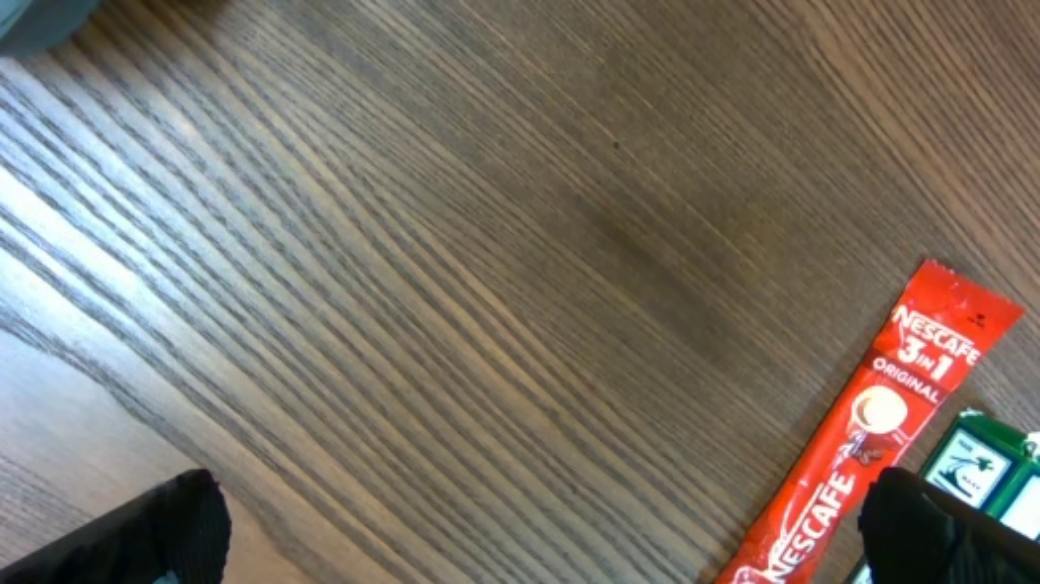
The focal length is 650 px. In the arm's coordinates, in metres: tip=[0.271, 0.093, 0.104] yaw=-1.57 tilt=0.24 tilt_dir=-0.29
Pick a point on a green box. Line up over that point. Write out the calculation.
Green box: pixel (1003, 466)
Going straight down, the gripper lands at: (521, 298)
Gap right in the picture: about 0.158 m
Gap up in the picture: about -0.052 m
Picture right, in the arm's axes = (cos(yaw), sin(yaw)) = (cos(-1.57), sin(-1.57)) = (0.001, -1.000)
Picture up, in the arm's axes = (-sin(yaw), cos(yaw)) = (1.000, 0.001)
Move = gap right * picture right + gap up * picture up = 0.158 * (0.001, -1.000) + (-0.052) * (1.000, 0.001) = (-0.052, -0.158) m
Target = tip + move = (0.271, 0.093) + (-0.052, -0.158) = (0.219, -0.065) m
Distance to move = sqrt((-0.052)^2 + (-0.158)^2) = 0.166 m
Lined up already (within 0.02 m)? 0.166 >= 0.02, so no
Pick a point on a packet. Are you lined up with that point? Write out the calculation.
Packet: pixel (949, 321)
Going straight down, the gripper lands at: (521, 298)
Gap right in the picture: about 0.145 m
Gap up in the picture: about -0.007 m
Picture right, in the arm's axes = (cos(yaw), sin(yaw)) = (cos(-1.57), sin(-1.57)) = (0.001, -1.000)
Picture up, in the arm's axes = (-sin(yaw), cos(yaw)) = (1.000, 0.001)
Move = gap right * picture right + gap up * picture up = 0.145 * (0.001, -1.000) + (-0.007) * (1.000, 0.001) = (-0.007, -0.145) m
Target = tip + move = (0.271, 0.093) + (-0.007, -0.145) = (0.264, -0.052) m
Distance to move = sqrt((-0.007)^2 + (-0.145)^2) = 0.145 m
Lined up (within 0.02 m)? 0.145 >= 0.02, so no
